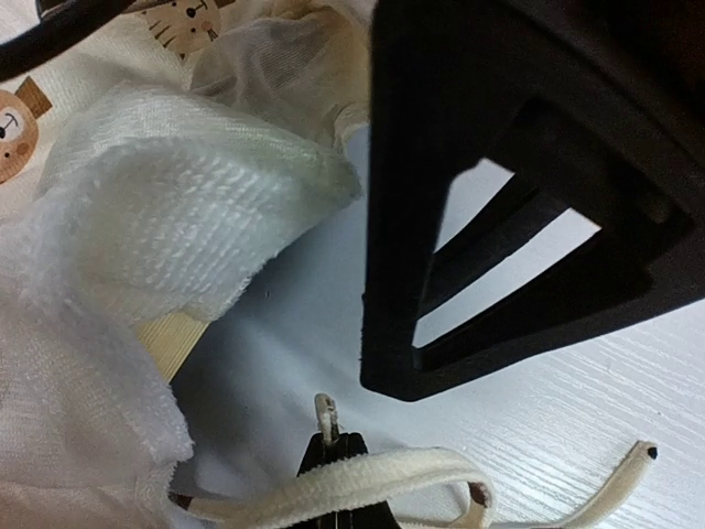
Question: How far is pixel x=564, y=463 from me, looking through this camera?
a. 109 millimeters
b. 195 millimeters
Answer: a.

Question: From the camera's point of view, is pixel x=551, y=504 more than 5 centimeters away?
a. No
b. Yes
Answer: b.

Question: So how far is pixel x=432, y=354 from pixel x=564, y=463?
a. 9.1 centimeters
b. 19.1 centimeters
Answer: a.

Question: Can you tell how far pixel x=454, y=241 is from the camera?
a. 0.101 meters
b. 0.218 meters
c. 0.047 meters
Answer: a.

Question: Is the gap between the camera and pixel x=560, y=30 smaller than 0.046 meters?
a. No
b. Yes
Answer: b.

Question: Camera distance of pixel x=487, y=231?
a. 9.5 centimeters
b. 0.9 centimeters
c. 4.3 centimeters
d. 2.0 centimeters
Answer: a.

